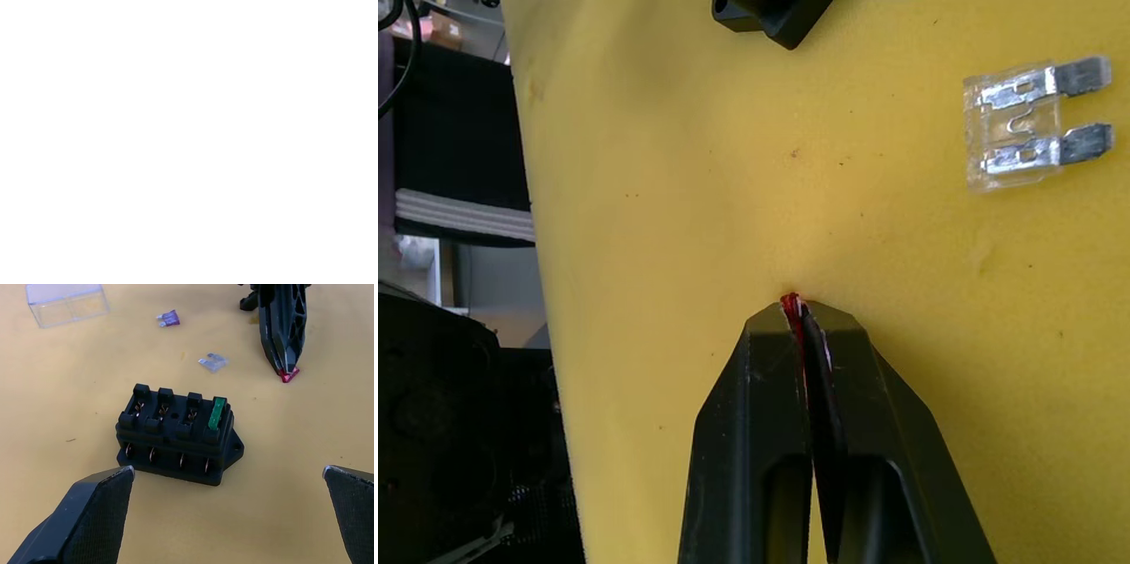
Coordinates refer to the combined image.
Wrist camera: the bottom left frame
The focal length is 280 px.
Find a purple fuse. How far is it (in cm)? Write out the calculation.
Position in the image: (167, 318)
Opposite edges: (158, 321), (178, 316)
Span in pixels = √((178 - 158)² + (321 - 316)²) = 21 px
Real span ≈ 2.0 cm
Depth = focal length · real span / span in pixels = 280 · 2.0 / 21 = 26.7 cm
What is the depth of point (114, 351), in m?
0.240
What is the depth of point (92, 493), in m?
0.070
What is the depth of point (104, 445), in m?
0.186
